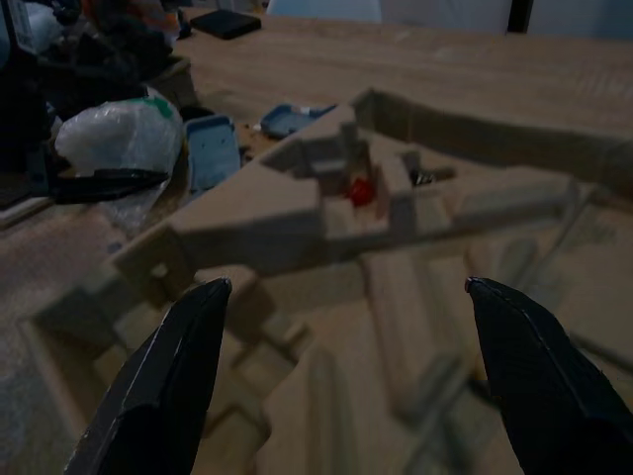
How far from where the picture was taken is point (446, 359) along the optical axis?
0.512ft

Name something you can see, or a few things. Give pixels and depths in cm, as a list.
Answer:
- moulded pulp tray [296, 385]: 16.0 cm

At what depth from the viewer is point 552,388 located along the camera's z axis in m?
0.070

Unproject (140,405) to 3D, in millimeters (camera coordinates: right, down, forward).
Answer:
(-27, 27, 63)

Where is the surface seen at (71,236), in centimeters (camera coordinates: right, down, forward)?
(-19.6, 0.3, 32.0)

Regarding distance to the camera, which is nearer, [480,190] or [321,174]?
[480,190]

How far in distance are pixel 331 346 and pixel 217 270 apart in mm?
69

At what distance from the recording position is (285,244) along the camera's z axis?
230mm

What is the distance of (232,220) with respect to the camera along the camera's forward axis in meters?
0.221

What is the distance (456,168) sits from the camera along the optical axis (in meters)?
0.283

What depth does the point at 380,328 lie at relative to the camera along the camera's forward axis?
0.174m

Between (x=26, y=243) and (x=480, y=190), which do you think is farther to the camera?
(x=26, y=243)

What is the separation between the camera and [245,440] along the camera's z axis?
0.557 ft

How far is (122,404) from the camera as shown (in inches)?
2.48

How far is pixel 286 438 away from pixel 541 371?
0.101 m

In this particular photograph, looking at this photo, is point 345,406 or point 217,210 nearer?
point 345,406

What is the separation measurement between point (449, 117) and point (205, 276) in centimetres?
19.8

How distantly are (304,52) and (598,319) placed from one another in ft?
1.788
